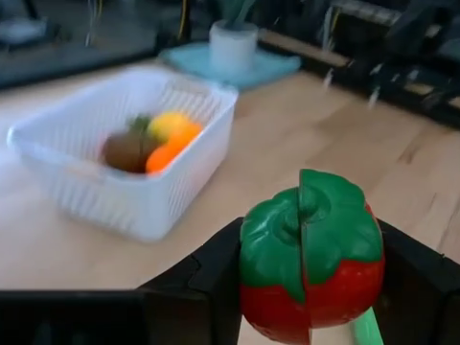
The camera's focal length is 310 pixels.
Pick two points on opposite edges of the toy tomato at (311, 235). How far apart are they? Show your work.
Real size: about 4.3 cm
Edge pixels: (311, 170), (311, 327)
Apparent size = 327 - 170 = 157 px
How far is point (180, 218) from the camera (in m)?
0.314
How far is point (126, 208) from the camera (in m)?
0.268
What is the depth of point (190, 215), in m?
0.319
